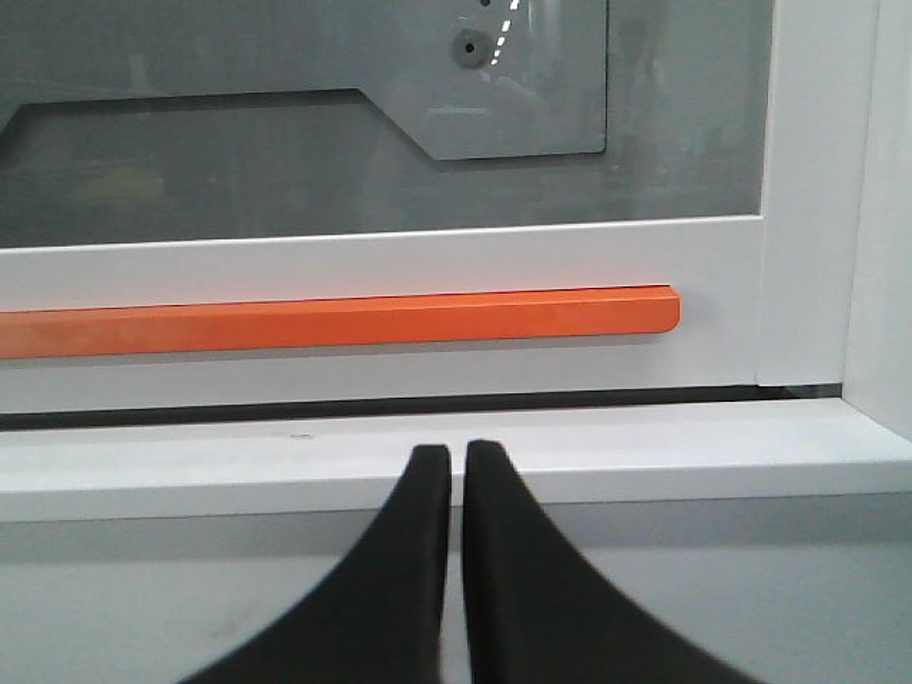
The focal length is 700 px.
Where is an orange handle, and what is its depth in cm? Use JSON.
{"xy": [335, 322], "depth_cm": 40.8}
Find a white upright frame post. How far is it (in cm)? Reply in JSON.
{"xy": [812, 200], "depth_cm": 40.3}
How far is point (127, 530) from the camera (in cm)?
39.7
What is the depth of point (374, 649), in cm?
6.4
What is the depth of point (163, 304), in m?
0.427
